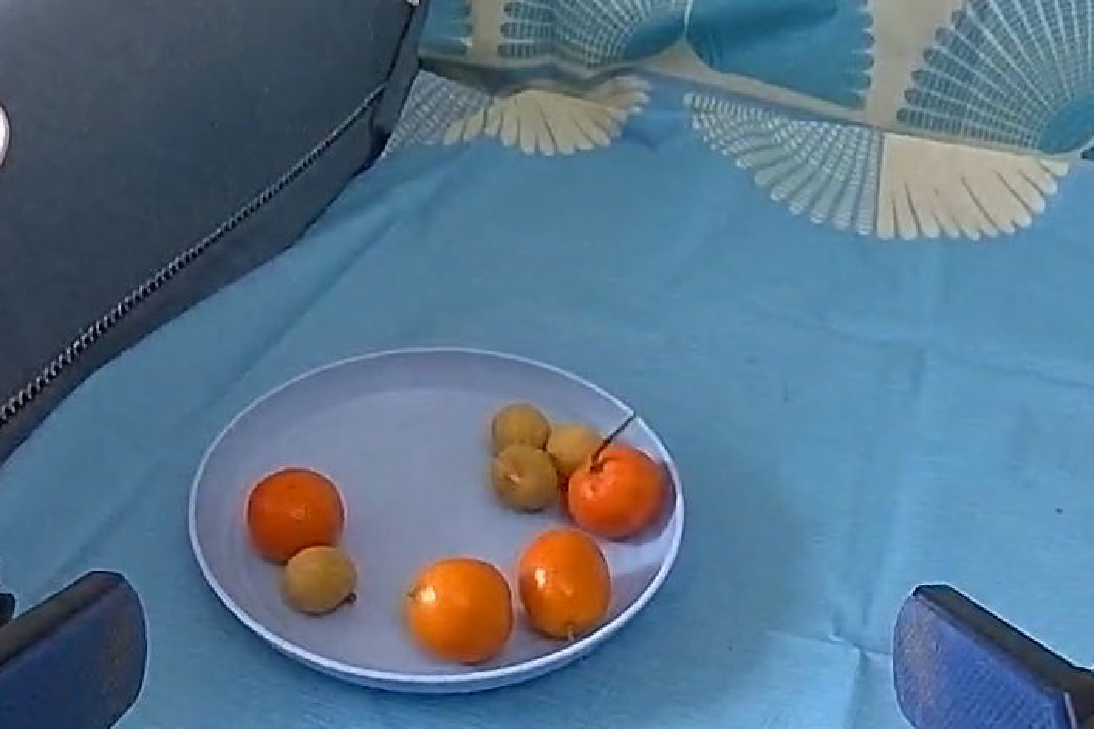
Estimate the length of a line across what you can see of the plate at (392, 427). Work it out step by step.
Physical size ≈ 19.9 cm
Opposite edges: (189, 520), (683, 520)
Size in the image = 683 - 189 = 494 px
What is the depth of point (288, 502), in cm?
44.7
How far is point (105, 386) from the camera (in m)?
0.513
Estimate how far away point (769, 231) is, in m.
0.685
